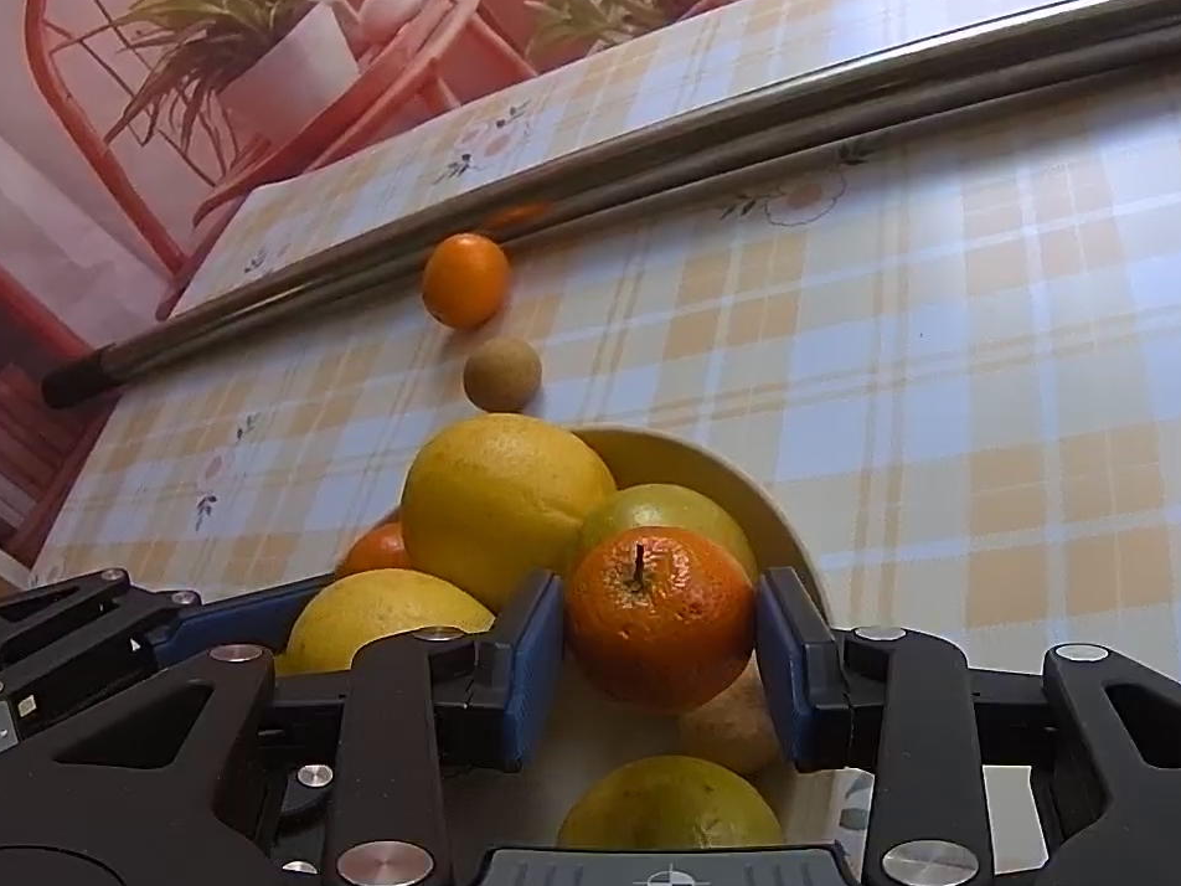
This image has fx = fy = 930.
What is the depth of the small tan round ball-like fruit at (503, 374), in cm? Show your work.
True size: about 2.8 cm
Opposite edges: (463, 374), (541, 374)
Apparent size = 541 - 463 = 78 px
Depth = focal length * true size / apparent size = 930 * 2.8 / 78 = 33.4 cm
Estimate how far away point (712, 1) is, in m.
1.09
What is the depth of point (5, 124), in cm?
62.9
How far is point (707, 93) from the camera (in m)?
0.41
